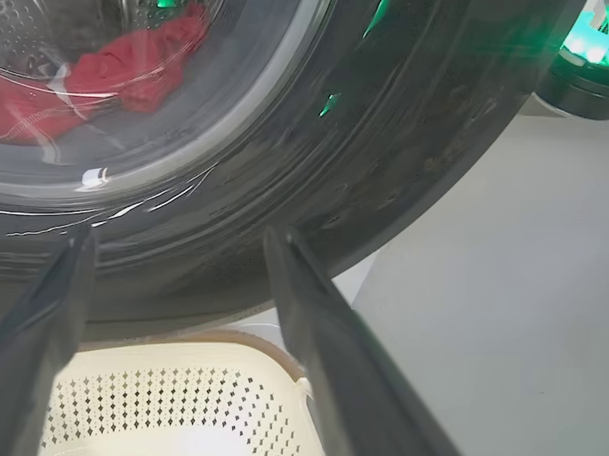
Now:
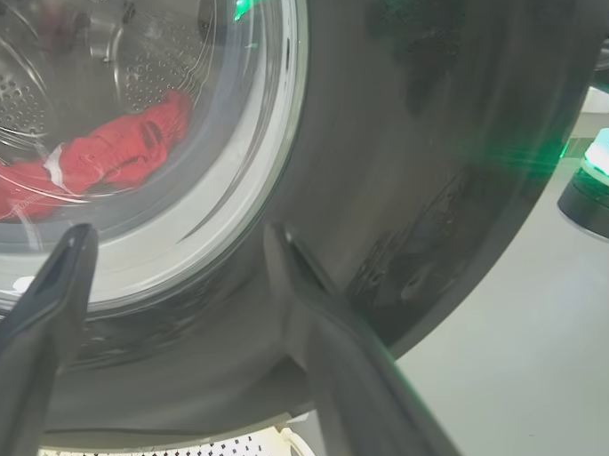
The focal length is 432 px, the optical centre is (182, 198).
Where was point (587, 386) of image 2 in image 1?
[597, 345]
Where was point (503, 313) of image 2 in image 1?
[514, 272]
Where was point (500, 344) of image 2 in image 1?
[510, 302]
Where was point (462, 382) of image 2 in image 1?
[472, 338]
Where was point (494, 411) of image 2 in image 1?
[504, 367]
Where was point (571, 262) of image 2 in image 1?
[582, 225]
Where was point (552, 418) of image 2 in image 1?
[562, 375]
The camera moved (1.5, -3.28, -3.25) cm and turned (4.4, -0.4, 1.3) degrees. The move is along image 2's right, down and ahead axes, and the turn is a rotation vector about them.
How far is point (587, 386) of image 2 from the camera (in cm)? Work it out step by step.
Match in image 1: (597, 345)
Lens distortion: too large to triangulate
Depth by eye ~ 62.1 cm
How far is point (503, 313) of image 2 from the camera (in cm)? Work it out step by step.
Match in image 1: (514, 272)
Lens distortion: too large to triangulate
Depth by eye ~ 75.0 cm
